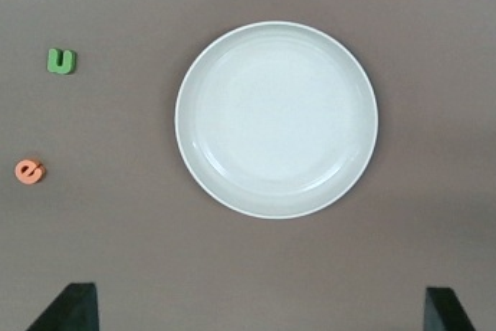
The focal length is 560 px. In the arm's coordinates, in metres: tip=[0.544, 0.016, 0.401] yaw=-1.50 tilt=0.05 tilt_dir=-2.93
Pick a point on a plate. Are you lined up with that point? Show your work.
Plate: pixel (275, 112)
Spot straight below the gripper: (285, 92)
Gap right in the picture ≈ -0.011 m
Gap up in the picture ≈ -0.021 m
Picture right, in the arm's axes = (cos(yaw), sin(yaw)) = (cos(-1.50), sin(-1.50)) = (0.071, -0.997)
Picture up, in the arm's axes = (-sin(yaw), cos(yaw)) = (0.997, 0.071)
Move = gap right × picture right + gap up × picture up = -0.011 × (0.071, -0.997) + (-0.021) × (0.997, 0.071) = (-0.022, 0.009) m
Goal = tip + move = (0.544, 0.016) + (-0.022, 0.009) = (0.522, 0.025) m
Distance to move = √((-0.022)² + 0.009²) = 0.024 m
Lined up (within 0.02 m)? 0.024 ≥ 0.02, so no
